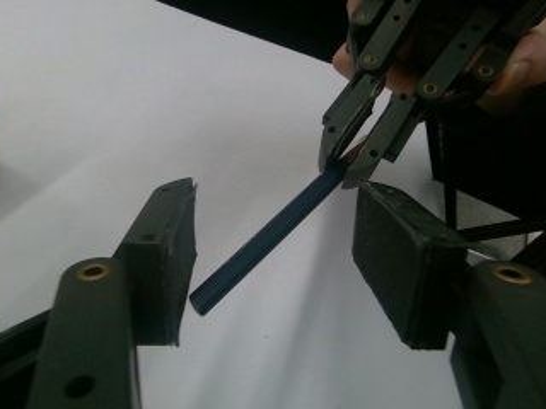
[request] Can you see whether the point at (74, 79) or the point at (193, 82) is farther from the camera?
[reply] The point at (193, 82) is further away.
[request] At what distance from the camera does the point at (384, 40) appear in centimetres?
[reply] The depth is 15.6 cm.
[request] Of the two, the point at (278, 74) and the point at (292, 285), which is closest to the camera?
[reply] The point at (292, 285) is in front.
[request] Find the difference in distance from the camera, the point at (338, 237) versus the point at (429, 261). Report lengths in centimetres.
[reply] by 18.4 cm
